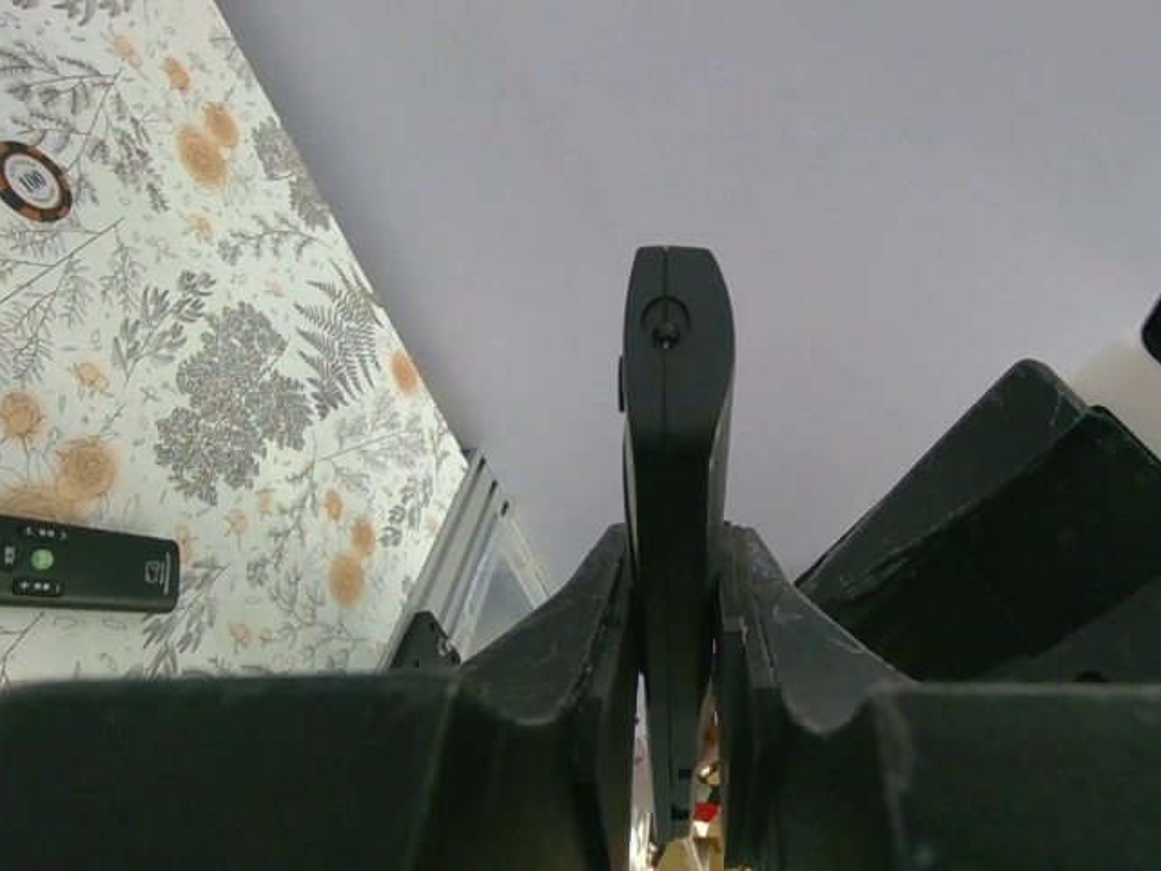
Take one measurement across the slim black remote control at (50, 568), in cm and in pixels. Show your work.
Physical size ~ 3.7 cm
Opposite edges: (49, 607), (53, 524)
Size in pixels = sqrt((53 - 49)**2 + (607 - 524)**2) = 83 px
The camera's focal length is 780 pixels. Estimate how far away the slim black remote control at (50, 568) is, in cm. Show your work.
Distance from the camera = focal length * physical size / size in pixels = 780 * 3.7 / 83 = 34.8 cm
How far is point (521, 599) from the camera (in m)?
0.84
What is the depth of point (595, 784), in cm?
6.4
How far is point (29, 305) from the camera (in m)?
0.38
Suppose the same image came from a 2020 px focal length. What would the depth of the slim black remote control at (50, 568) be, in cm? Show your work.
Distance from the camera = focal length * physical size / size in pixels = 2020 * 3.7 / 83 = 90.0 cm
